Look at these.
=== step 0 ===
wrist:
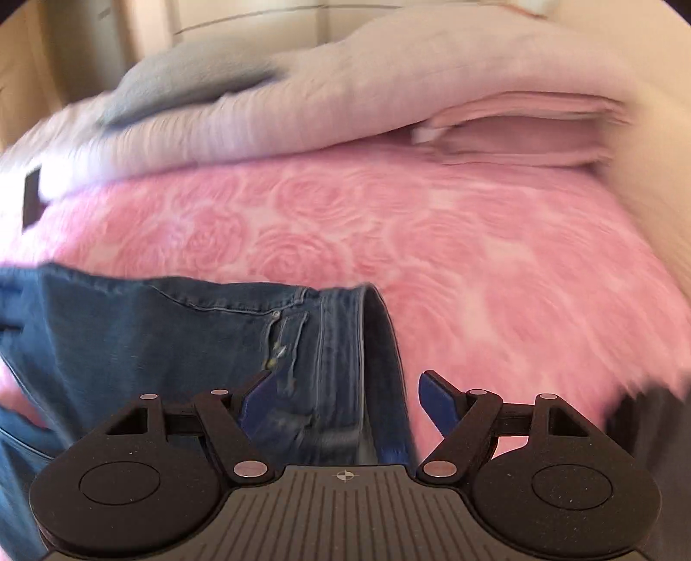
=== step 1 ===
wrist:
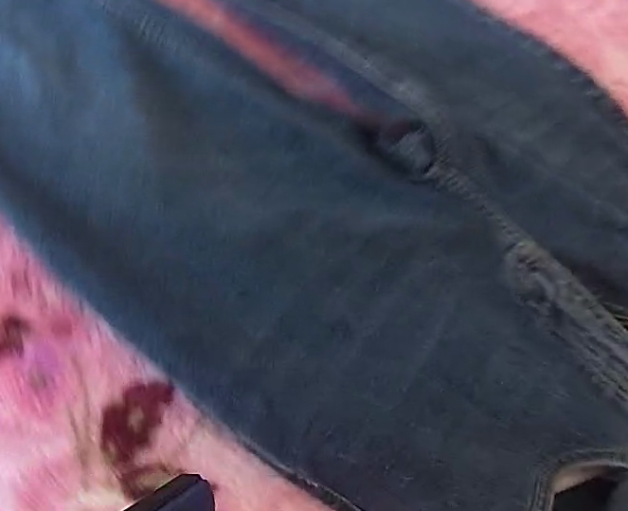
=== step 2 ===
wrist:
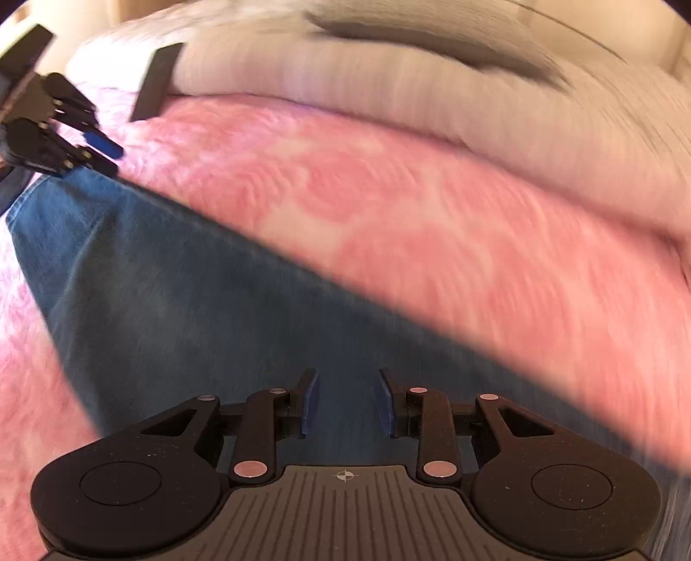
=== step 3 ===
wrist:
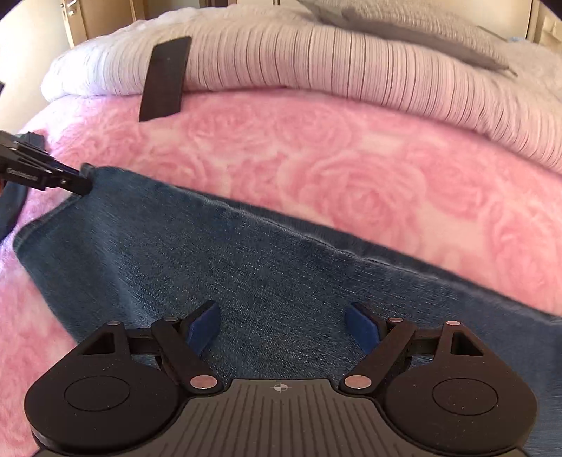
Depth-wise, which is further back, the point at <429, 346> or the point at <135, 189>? The point at <135, 189>
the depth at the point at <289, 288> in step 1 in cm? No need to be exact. 39cm
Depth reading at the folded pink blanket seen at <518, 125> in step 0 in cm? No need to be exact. 45cm
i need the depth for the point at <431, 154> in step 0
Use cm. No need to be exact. 50cm
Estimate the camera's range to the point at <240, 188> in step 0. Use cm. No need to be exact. 48cm
